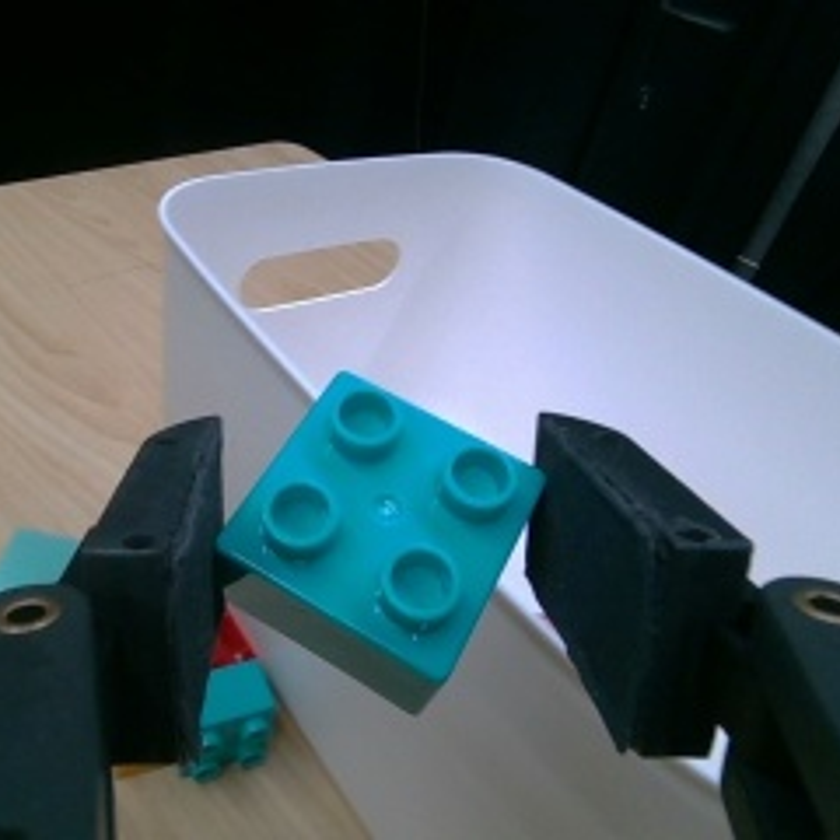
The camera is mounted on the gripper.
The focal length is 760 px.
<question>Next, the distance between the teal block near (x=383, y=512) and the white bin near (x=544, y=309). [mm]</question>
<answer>Around 277 mm</answer>
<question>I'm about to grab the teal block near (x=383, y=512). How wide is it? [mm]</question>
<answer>Around 30 mm</answer>
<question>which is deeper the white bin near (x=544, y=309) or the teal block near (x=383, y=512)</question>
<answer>The white bin</answer>
